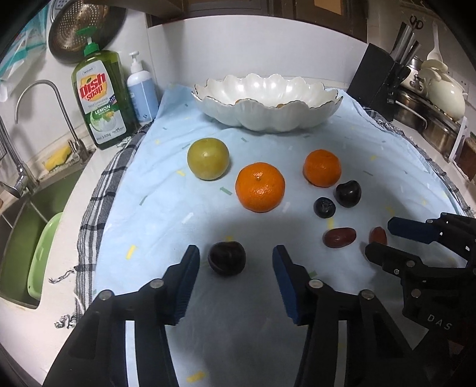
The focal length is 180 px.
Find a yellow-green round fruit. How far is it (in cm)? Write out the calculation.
Pixel: (207, 156)
Edge pixels: (208, 137), (208, 180)
Size in pixels = 180 - 137 = 43 px
Real size: about 4.7 cm
Distance from the camera = focal length * real size / size in pixels = 180 * 4.7 / 43 = 19.7 cm
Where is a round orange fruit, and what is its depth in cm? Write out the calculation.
Pixel: (260, 186)
Edge pixels: (260, 162), (260, 212)
Size in pixels = 212 - 162 = 50 px
Real size: about 4.6 cm
Distance from the camera = focal length * real size / size in pixels = 180 * 4.6 / 50 = 16.6 cm
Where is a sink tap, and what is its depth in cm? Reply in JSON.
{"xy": [83, 156], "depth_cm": 32.1}
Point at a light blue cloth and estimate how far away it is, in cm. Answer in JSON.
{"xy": [235, 333], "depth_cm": 10.0}
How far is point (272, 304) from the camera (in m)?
0.114
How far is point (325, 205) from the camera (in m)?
0.160
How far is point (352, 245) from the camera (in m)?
0.139
